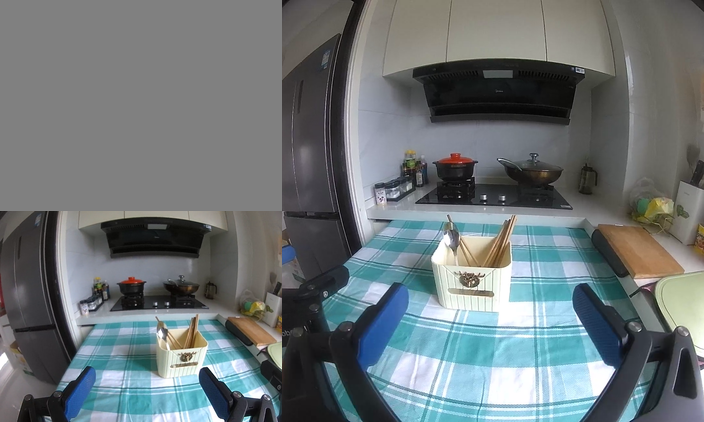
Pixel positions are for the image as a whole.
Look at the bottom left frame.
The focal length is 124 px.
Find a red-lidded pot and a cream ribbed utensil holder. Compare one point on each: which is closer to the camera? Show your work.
Red-lidded pot: at (131, 285), depth ≈ 91.5 cm
Cream ribbed utensil holder: at (182, 360), depth ≈ 36.7 cm
Depths: 36.7 < 91.5
Answer: cream ribbed utensil holder
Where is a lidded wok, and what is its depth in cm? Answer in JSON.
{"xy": [180, 285], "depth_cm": 86.4}
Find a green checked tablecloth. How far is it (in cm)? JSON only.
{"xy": [128, 396], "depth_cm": 34.7}
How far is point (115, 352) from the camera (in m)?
0.548
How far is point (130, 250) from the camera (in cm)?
98.3
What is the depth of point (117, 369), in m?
0.451
